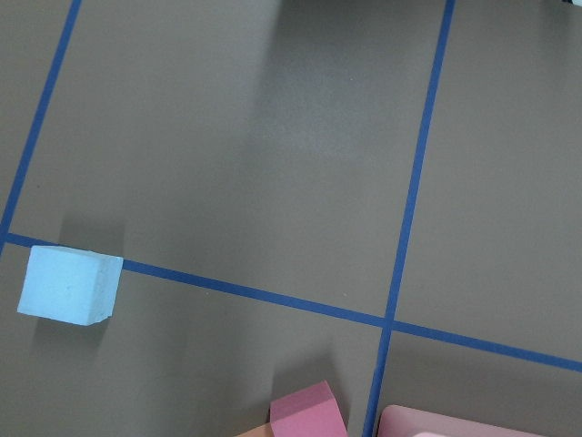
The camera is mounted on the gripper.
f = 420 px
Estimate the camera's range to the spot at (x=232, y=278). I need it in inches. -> 16.9 inches or so.
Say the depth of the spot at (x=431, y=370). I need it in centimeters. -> Around 43.2 centimeters.
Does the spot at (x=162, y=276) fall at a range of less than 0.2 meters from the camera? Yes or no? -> no
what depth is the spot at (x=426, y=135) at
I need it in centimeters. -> It's roughly 45.9 centimeters from the lens.
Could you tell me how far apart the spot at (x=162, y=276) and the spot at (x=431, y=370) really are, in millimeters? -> Somewhere around 292 millimeters.
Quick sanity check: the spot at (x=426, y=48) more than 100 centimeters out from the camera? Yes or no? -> no
